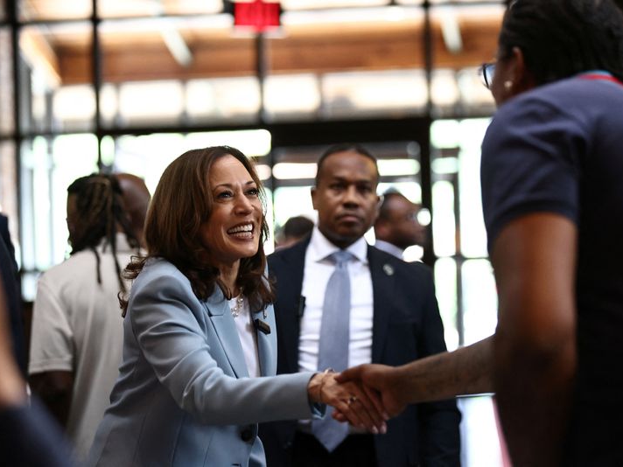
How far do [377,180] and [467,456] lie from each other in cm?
408

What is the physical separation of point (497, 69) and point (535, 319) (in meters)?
0.80

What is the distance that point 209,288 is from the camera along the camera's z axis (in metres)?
5.13

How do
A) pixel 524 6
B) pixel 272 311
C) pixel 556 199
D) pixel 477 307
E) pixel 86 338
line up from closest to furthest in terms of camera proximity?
pixel 556 199, pixel 524 6, pixel 272 311, pixel 86 338, pixel 477 307

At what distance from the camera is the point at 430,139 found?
1436 centimetres

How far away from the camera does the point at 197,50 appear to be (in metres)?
14.9

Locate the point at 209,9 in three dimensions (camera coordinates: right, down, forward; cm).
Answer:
(-83, -183, 1501)

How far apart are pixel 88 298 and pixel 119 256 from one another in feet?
1.15

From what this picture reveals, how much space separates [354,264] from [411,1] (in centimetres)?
719

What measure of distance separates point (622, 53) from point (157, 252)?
2.26 m

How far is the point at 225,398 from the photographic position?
4532 millimetres

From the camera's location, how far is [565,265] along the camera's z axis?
2.74 meters

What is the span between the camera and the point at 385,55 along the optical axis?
14.6 metres

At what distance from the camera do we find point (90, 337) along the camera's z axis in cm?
751

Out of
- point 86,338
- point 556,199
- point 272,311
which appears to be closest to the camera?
point 556,199

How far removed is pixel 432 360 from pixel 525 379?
131 centimetres

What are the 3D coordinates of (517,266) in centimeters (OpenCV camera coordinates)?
(31, 5, 275)

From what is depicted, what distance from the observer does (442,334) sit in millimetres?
7743

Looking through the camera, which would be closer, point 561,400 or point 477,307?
point 561,400

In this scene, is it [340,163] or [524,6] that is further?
[340,163]

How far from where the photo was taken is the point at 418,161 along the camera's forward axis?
565 inches

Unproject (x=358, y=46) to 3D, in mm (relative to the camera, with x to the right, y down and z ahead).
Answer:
(372, -1483, 14598)

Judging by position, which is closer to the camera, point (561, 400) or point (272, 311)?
point (561, 400)
